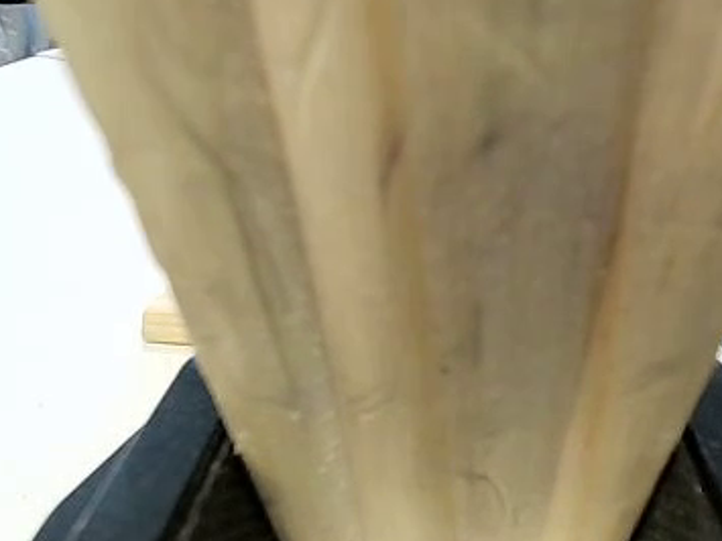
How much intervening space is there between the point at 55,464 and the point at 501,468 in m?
0.251

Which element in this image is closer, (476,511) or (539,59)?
(539,59)

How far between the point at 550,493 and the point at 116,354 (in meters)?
0.299

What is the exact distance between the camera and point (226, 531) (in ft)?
0.226

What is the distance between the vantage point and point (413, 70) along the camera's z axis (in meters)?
0.043

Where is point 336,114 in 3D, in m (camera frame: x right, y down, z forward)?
(-0.002, -0.011, 0.046)

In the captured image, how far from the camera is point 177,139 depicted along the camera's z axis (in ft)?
0.159

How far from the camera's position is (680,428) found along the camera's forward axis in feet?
0.194

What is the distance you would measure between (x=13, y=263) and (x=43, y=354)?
0.095 m

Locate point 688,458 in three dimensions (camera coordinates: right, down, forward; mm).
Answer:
(36, 21, 63)

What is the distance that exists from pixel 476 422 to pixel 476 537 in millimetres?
17

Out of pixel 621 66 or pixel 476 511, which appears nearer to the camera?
pixel 621 66

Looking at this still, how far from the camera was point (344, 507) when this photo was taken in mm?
67

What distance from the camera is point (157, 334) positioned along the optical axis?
0.338 meters

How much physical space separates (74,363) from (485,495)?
298mm

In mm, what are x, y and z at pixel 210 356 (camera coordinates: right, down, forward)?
(-13, 8, 59)

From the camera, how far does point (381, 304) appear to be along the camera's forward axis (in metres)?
0.052

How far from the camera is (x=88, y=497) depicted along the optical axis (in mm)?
67

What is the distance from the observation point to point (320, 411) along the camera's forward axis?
0.059 meters

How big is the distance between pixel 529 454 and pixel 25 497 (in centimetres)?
24.6
